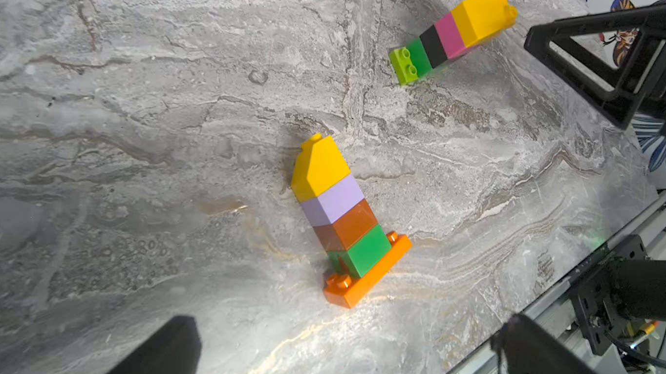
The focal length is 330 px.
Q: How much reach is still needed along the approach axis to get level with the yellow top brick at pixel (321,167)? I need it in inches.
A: 5.2 inches
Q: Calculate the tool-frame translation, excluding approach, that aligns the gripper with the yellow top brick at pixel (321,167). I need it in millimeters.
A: 21 millimeters left; 23 millimeters down
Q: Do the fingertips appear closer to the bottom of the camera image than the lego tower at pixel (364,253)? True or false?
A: true
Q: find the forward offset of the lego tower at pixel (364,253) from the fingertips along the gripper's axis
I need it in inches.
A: 4.2 inches
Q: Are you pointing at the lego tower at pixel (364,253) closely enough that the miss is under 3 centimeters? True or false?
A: false
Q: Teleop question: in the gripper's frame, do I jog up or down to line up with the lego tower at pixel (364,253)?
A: down
